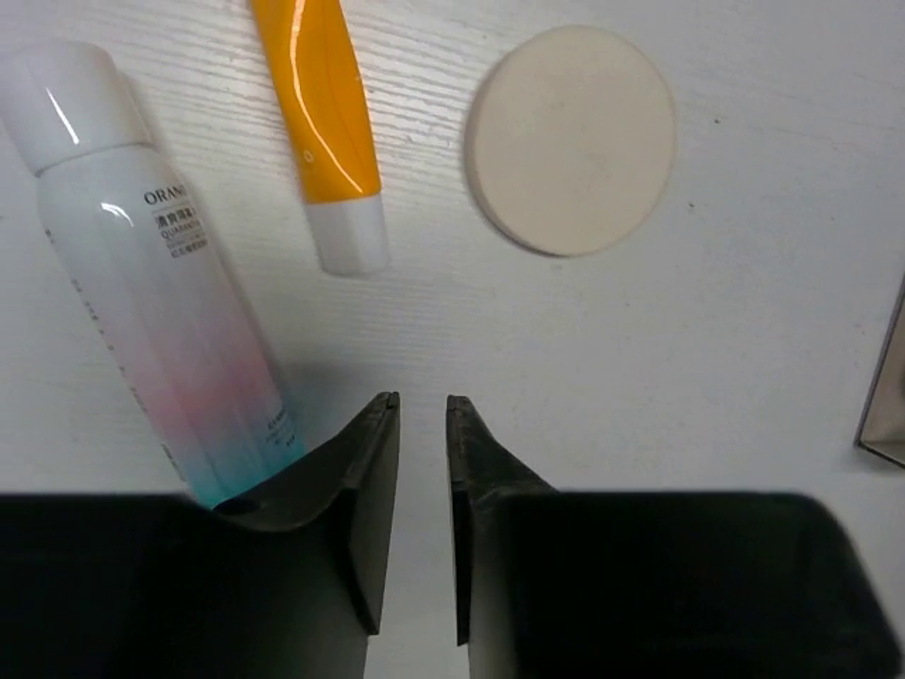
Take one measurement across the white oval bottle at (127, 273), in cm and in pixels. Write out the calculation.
Real span: about 4.2 cm
Edges: (83, 296), (205, 233)
Span in the image = sqrt((205 - 83)^2 + (296 - 233)^2) = 137 px
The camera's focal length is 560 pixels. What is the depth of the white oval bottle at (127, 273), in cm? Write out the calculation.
Distance from the camera = focal length * real span / span in the image = 560 * 4.2 / 137 = 17.2 cm
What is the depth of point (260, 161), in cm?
20.8
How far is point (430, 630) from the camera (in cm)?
28.2
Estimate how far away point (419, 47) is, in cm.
21.0
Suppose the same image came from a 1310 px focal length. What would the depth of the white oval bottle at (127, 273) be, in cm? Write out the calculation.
Distance from the camera = focal length * real span / span in the image = 1310 * 4.2 / 137 = 40.2 cm
